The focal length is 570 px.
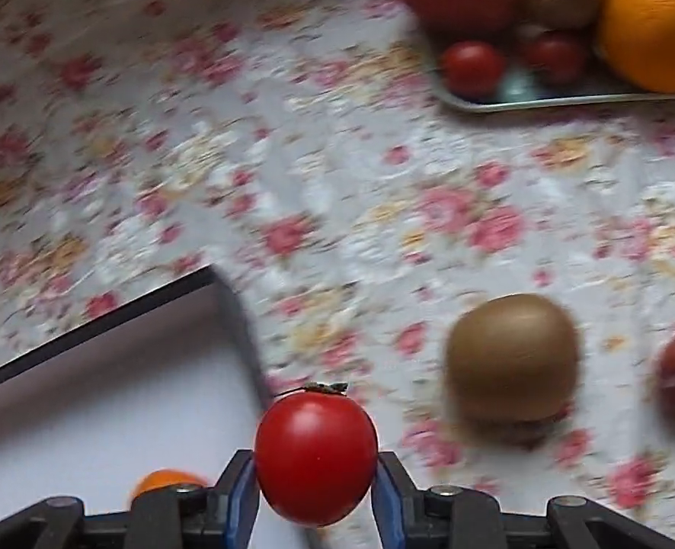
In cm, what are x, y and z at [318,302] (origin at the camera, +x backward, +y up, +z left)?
(-27.3, -1.3, 0.9)

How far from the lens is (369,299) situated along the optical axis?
268 mm

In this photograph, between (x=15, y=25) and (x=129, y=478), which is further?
(x=15, y=25)

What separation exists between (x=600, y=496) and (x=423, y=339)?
10.6cm

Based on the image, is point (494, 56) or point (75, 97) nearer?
point (494, 56)

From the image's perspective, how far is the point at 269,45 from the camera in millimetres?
358

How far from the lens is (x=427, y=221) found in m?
0.28

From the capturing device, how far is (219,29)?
0.36 meters

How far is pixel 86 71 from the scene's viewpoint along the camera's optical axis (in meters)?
0.35

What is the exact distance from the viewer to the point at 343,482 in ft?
0.38

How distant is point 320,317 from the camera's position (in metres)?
0.27

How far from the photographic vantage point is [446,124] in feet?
0.99

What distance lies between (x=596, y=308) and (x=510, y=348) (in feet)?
0.23

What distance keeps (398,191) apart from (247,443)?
14.6 cm

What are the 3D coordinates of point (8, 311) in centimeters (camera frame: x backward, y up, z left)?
(-31.8, -2.0, 20.9)

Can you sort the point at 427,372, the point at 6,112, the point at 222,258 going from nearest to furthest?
the point at 427,372
the point at 222,258
the point at 6,112

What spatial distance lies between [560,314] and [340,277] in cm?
11.0

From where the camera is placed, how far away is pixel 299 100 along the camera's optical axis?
1.086ft

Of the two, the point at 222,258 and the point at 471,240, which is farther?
the point at 222,258

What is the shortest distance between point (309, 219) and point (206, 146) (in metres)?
0.09

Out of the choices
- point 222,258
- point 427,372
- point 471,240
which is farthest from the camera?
point 222,258

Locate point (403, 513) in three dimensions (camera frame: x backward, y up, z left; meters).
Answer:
(-0.096, -0.043, -0.012)

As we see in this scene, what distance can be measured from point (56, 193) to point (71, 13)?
0.13m
